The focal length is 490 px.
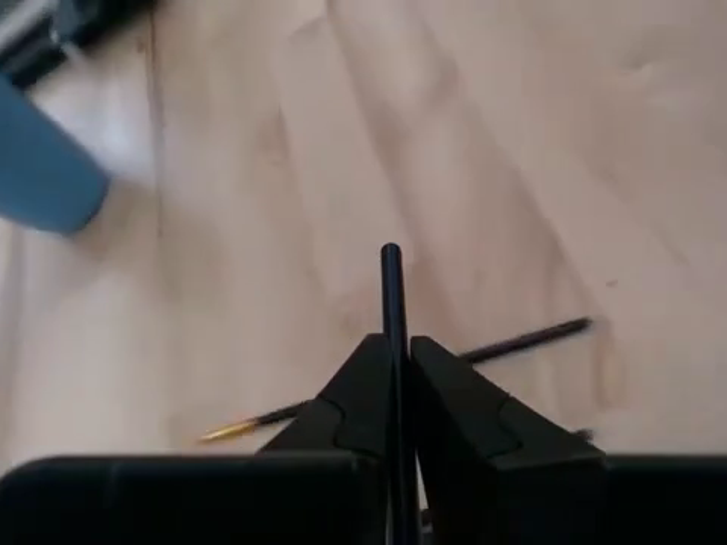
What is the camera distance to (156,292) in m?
0.26

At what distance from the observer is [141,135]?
0.34 m

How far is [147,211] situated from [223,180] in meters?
0.06

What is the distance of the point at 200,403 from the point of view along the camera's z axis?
0.723 feet

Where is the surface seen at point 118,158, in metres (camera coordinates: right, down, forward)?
(-0.172, -0.080, 0.339)

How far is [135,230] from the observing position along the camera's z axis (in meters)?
0.30

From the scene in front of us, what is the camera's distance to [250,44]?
32.8cm

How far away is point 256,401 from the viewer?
0.683ft

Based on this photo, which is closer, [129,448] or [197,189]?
[129,448]

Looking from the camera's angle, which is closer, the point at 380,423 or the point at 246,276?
the point at 380,423

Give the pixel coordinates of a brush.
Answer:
(391,309)

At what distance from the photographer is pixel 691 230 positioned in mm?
165

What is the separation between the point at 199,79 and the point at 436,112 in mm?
190

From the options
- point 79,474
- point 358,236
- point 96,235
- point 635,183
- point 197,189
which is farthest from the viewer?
point 96,235

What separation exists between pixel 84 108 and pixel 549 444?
44.6 centimetres

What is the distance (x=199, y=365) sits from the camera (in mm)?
230

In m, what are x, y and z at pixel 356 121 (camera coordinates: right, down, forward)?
(-0.004, -0.078, 0.255)

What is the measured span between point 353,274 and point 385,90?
0.10m
